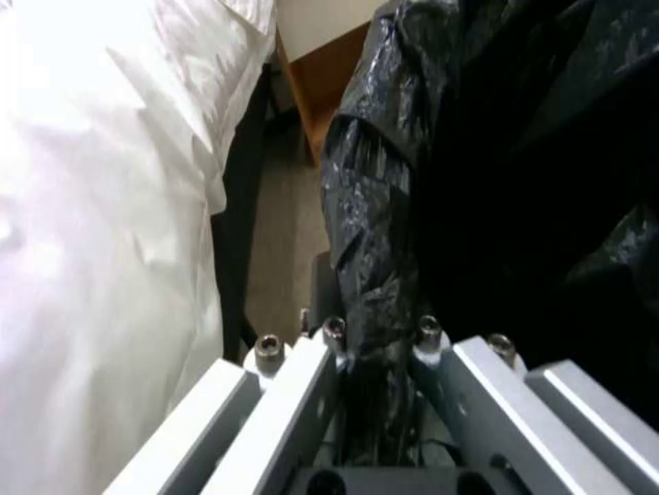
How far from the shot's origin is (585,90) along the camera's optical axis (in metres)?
0.148

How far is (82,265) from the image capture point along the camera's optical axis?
0.697 ft

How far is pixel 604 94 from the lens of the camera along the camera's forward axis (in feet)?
0.471

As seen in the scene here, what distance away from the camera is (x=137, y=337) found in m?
0.231

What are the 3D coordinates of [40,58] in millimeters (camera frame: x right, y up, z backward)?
(-230, 113, -268)

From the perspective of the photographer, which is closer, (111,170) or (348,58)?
(111,170)

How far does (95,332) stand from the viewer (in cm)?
20.5

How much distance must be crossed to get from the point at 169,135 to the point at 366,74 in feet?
0.973

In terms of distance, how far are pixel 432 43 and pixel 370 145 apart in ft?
0.127

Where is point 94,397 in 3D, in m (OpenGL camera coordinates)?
(-0.135, -0.065, -0.193)

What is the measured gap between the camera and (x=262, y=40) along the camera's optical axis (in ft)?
2.622

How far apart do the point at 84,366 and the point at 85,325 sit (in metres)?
0.019

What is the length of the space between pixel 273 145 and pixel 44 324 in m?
1.273

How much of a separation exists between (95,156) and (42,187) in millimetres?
50

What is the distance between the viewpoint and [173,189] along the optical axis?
32.4 cm

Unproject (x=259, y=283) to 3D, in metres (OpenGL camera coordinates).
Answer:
(-0.186, -0.074, -0.916)

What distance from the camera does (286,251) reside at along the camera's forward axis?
3.134 ft

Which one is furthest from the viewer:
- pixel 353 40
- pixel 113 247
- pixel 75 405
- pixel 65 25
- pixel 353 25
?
pixel 353 40

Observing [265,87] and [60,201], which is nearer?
[60,201]

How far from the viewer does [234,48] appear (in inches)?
26.74

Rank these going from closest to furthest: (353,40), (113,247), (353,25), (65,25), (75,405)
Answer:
(75,405), (113,247), (65,25), (353,25), (353,40)

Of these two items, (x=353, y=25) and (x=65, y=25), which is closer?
(x=65, y=25)

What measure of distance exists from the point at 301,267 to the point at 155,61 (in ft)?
1.826
